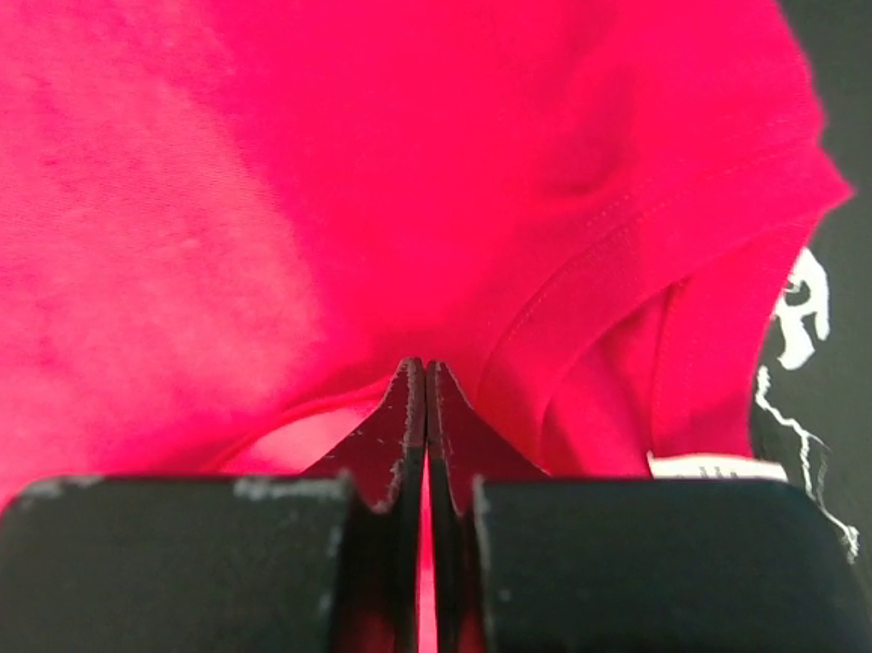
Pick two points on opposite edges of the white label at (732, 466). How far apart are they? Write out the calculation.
Real size ~ 3.8 cm
Opposite edges: (649, 465), (782, 468)
Size in the image = sqrt((782 - 649)**2 + (468 - 465)**2) = 133 px
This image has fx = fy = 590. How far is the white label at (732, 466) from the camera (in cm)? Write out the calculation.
Depth = focal length * real size / size in the image = 590 * 3.8 / 133 = 16.9 cm
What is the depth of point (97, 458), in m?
0.20
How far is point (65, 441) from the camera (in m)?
0.20
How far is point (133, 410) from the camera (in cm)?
19.0
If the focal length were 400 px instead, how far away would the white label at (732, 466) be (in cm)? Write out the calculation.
Depth = focal length * real size / size in the image = 400 * 3.8 / 133 = 11.4 cm
